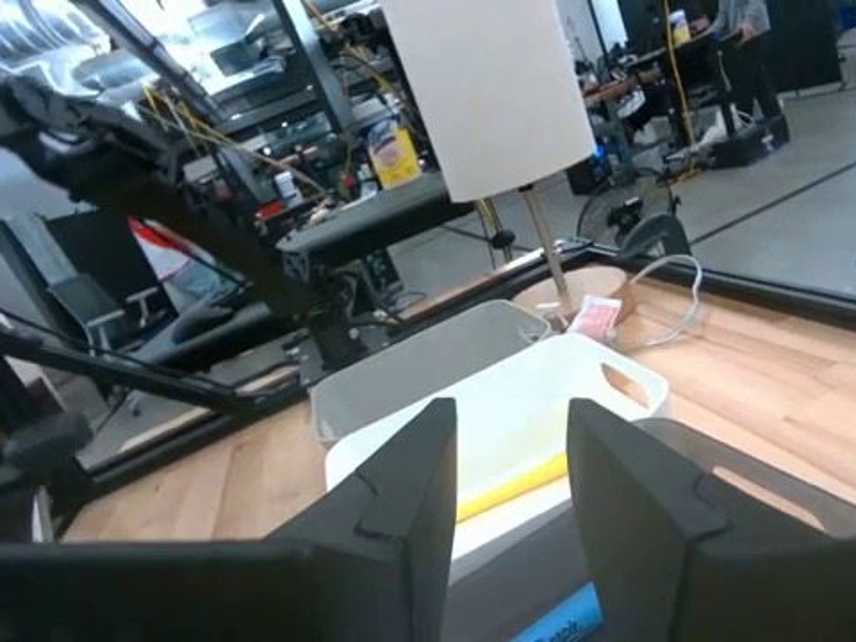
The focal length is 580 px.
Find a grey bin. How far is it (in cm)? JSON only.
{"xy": [437, 357], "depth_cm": 53.2}
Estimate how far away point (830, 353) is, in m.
0.415
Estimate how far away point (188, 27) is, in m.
4.446
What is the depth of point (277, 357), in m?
0.985
